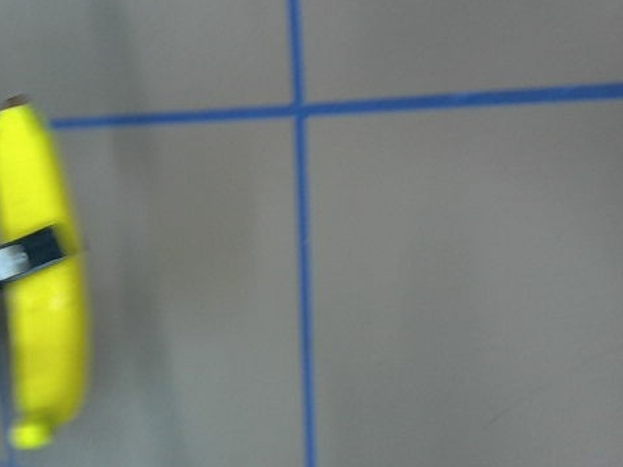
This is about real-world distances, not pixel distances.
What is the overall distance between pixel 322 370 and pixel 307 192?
15.5 cm

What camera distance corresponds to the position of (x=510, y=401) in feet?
1.512

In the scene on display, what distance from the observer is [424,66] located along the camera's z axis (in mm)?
429

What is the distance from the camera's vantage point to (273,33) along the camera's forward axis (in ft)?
1.541

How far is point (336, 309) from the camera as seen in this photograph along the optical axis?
504 millimetres

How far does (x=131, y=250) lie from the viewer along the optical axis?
58.0cm

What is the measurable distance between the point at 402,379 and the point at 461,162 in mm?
182

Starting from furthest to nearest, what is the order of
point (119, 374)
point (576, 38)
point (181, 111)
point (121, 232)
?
point (119, 374) → point (121, 232) → point (181, 111) → point (576, 38)

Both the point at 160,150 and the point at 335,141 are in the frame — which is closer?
the point at 335,141

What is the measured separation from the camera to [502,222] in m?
0.433

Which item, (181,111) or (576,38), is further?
(181,111)

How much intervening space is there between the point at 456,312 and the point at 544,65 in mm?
185

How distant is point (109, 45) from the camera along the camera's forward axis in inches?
21.09

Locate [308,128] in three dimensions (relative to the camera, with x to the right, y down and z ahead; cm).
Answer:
(-0.2, -8.2, 47.6)

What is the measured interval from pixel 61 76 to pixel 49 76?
0.015 m

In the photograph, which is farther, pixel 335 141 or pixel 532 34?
pixel 335 141

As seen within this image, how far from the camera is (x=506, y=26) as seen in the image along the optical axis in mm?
402

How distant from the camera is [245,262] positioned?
530 mm

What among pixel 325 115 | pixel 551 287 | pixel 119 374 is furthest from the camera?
pixel 119 374

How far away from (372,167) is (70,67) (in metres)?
0.307

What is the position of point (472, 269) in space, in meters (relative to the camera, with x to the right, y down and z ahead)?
(0.117, 0.026, 0.449)

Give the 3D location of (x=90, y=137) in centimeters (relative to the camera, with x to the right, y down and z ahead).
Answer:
(-21.0, -9.1, 56.9)

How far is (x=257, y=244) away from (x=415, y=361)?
0.533ft
